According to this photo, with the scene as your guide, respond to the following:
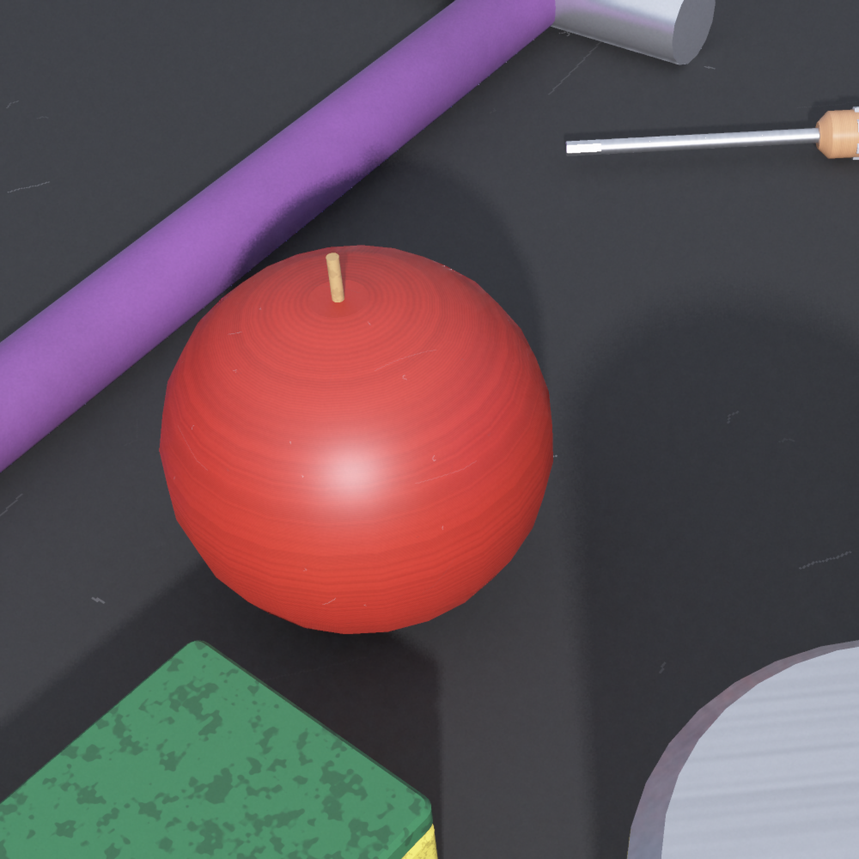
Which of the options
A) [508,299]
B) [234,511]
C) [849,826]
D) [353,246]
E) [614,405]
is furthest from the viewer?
[508,299]

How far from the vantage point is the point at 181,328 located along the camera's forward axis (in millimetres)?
433

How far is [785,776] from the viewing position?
0.624 feet

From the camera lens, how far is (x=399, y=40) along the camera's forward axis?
1.750ft

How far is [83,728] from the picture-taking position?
33.9 centimetres

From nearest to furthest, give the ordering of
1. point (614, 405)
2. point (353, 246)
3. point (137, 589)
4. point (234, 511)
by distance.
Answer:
point (234, 511) < point (353, 246) < point (137, 589) < point (614, 405)

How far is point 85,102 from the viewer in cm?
51.9

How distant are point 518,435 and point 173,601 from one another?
9.6cm

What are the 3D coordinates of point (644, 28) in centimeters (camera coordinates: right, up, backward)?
(6.7, 12.4, -49.9)

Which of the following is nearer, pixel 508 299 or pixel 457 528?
pixel 457 528

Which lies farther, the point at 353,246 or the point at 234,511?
the point at 353,246

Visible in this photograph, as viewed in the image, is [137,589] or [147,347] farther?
[147,347]

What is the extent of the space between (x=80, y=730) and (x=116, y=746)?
4.9cm

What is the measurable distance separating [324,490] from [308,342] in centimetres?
2.9

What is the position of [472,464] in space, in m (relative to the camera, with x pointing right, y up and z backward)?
(0.008, -0.007, -0.308)

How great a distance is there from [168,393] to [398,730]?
0.084m

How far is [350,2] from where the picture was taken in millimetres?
554

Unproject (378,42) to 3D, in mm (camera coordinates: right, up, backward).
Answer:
(-17, 128, -533)

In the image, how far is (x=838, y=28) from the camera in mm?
519

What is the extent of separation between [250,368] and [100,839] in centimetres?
9.1

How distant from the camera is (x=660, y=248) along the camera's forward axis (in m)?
0.443

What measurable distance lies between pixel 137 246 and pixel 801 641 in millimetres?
196

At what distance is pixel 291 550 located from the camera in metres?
0.308
